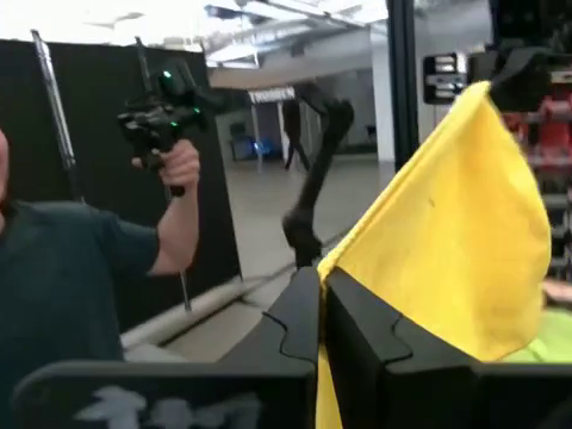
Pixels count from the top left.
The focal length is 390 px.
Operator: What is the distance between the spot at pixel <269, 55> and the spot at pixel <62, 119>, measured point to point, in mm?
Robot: 3280 mm
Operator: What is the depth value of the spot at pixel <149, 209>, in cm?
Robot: 242.6 cm
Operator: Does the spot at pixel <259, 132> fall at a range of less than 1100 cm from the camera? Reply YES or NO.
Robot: YES
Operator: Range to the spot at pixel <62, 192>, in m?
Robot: 2.041 m
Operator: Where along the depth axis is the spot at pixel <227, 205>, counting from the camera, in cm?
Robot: 293.1 cm
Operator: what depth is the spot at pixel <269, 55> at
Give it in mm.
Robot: 4779 mm
